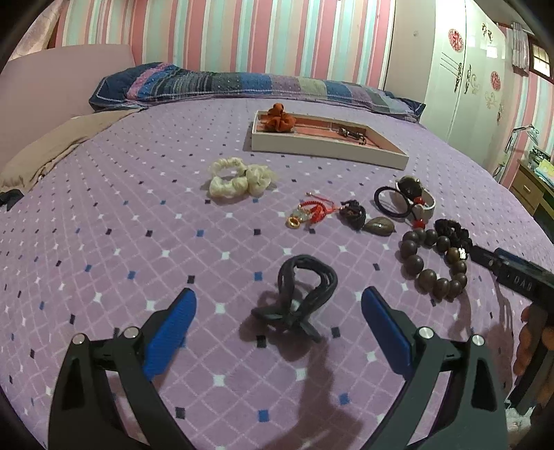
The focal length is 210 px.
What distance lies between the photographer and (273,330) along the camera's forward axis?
5.09 inches

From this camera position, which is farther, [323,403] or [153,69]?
[153,69]

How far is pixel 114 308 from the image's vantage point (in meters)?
0.116

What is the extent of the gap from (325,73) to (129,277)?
1.938 m

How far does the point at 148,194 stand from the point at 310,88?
3.686 ft

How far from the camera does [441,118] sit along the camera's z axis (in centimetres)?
115.3

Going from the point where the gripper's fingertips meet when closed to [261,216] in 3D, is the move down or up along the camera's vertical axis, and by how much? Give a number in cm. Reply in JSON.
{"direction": "up", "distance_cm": 4.6}

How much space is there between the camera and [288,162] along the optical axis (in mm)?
334

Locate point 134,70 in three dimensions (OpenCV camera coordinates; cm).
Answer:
(-95.2, -104.5, 88.1)

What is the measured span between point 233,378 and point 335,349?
69 millimetres

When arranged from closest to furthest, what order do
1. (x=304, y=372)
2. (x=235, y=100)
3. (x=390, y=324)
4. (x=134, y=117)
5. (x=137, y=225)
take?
(x=390, y=324)
(x=304, y=372)
(x=137, y=225)
(x=134, y=117)
(x=235, y=100)

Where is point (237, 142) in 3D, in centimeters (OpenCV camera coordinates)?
(-8.0, -16.7, 39.4)

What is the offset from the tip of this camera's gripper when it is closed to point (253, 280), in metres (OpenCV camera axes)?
(-0.018, 0.005, 0.026)

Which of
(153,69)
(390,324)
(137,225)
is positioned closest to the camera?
(390,324)

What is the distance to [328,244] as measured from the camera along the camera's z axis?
0.193 m

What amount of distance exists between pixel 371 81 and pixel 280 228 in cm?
203.8

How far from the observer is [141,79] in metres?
0.857

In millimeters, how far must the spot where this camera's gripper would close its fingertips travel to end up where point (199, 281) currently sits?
62

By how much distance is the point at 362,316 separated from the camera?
141 mm

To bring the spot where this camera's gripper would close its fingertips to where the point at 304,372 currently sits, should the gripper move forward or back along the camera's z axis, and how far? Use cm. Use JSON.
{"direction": "back", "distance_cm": 2.0}

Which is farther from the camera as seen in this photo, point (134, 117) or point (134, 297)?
point (134, 117)

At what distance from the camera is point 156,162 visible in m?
0.300

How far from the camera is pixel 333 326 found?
13.5 centimetres

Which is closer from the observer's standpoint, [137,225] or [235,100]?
[137,225]

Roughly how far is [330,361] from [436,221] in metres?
0.233

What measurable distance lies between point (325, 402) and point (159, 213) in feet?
0.734

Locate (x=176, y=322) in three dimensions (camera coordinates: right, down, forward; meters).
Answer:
(-0.047, 0.045, 0.085)
